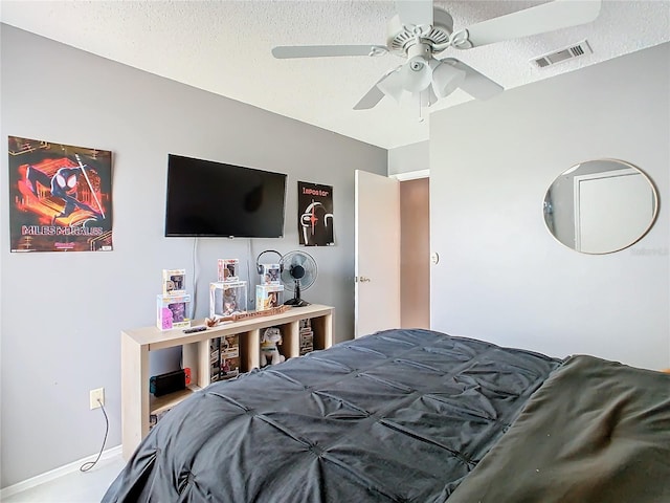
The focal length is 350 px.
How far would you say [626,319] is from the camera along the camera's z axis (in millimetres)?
2242

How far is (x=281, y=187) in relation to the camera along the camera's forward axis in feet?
9.73

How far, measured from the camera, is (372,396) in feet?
3.94

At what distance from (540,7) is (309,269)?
7.45ft

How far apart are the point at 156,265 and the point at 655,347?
321cm

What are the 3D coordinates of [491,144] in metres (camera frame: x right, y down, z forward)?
(1.26, -0.86, 2.85)

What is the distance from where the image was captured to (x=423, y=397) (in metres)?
1.20

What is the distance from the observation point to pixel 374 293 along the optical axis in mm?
3705

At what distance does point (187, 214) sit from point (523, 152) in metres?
2.49

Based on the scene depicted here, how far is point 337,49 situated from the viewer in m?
1.52

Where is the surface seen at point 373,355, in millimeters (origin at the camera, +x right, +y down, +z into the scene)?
(178, 484, 1646)

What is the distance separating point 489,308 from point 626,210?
1123mm

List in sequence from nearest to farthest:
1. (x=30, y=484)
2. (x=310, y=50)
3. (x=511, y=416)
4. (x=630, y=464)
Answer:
(x=630, y=464)
(x=511, y=416)
(x=310, y=50)
(x=30, y=484)

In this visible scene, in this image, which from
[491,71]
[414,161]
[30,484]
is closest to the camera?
[30,484]

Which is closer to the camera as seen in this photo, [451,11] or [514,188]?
[451,11]

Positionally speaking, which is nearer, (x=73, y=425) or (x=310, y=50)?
(x=310, y=50)

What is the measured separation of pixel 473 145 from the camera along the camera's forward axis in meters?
2.95

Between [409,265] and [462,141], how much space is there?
2.03m

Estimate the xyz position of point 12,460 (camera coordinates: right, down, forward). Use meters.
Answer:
(-1.71, 1.10, 1.87)

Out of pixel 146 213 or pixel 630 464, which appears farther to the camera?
pixel 146 213

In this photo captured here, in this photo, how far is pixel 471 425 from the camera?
1.04m

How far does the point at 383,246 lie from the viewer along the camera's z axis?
3861 millimetres

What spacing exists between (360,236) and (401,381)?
2.31 metres
